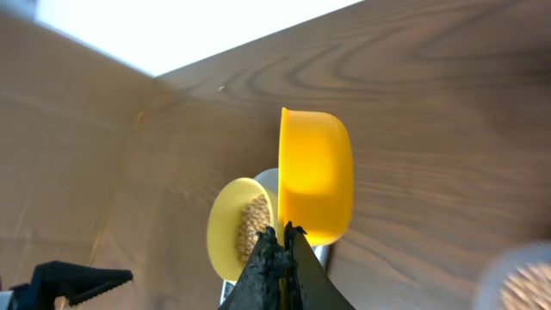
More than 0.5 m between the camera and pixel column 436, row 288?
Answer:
No.
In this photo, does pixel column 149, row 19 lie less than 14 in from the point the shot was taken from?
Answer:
No.
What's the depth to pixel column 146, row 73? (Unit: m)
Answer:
Maybe 0.976 m.
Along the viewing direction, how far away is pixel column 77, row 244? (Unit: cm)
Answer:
Depth: 89.1 cm.
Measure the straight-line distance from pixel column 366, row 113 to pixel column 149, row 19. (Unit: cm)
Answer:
Estimated: 54.2 cm.
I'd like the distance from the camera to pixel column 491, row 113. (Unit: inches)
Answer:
About 10.0 in.
